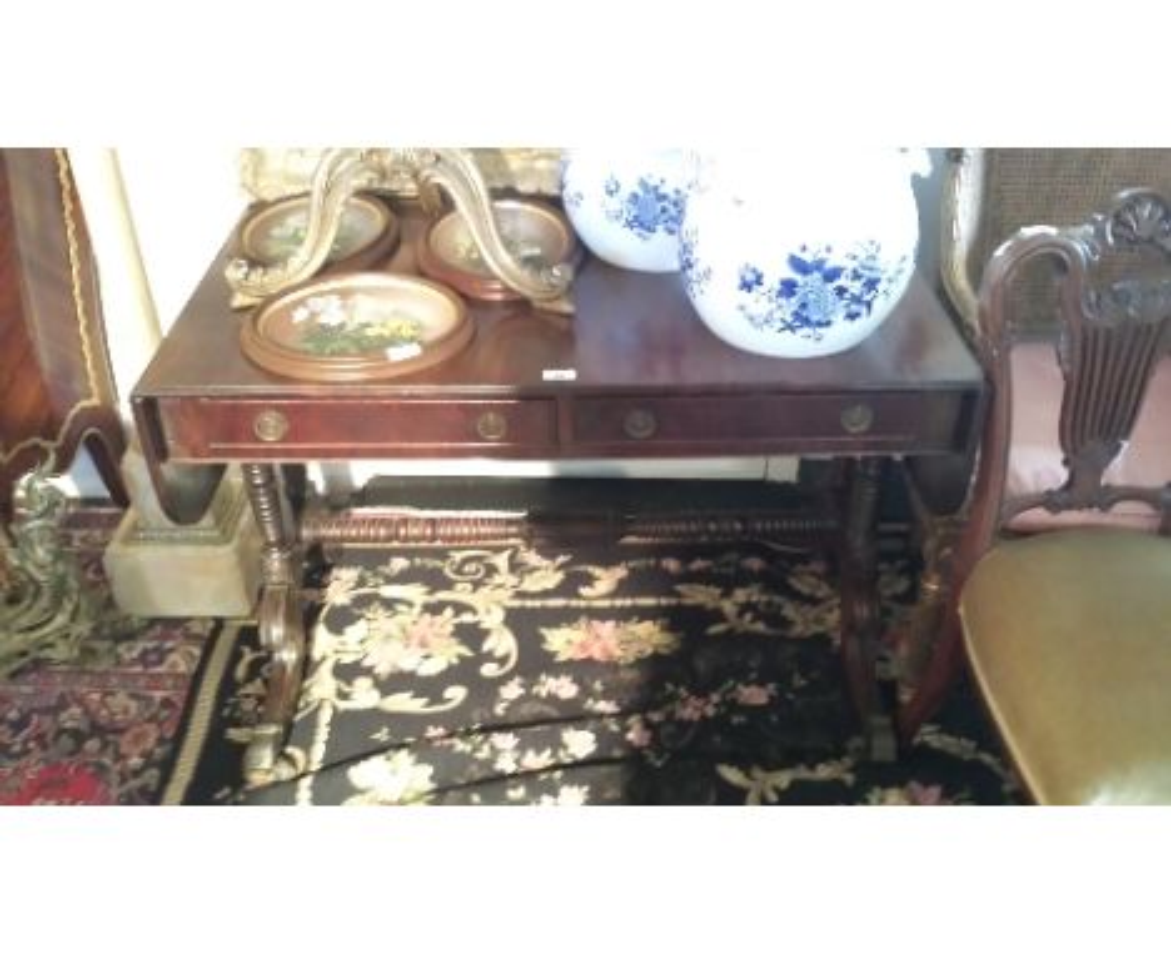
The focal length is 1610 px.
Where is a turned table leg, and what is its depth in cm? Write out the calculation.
Location: (276, 621)
Endpoints: (273, 466), (273, 779)
Span in the image = 779 - 466 = 313 px
True span ~ 44.5 cm
Depth = focal length * true span / span in the image = 1610 * 44.5 / 313 = 228.9 cm
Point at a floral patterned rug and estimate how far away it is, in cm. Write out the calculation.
Location: (584, 686)
Endpoints: (208, 679), (974, 701)
Span in the image = sqrt((974 - 208)**2 + (701 - 679)**2) = 766 px
True span ~ 111.8 cm
Depth = focal length * true span / span in the image = 1610 * 111.8 / 766 = 235.0 cm
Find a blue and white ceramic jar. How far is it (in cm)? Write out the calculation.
Location: (799, 246)
Endpoints: (684, 281), (917, 211)
Span in the image = sqrt((917 - 684)**2 + (281 - 211)**2) = 243 px
True span ~ 27.0 cm
Depth = focal length * true span / span in the image = 1610 * 27.0 / 243 = 178.9 cm
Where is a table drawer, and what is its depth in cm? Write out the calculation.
Location: (771, 424)
Endpoints: (571, 424), (967, 424)
Span in the image = 967 - 571 = 396 px
True span ~ 46.7 cm
Depth = focal length * true span / span in the image = 1610 * 46.7 / 396 = 189.9 cm
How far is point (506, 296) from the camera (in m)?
2.000
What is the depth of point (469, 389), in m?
1.862
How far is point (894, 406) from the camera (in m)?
1.885
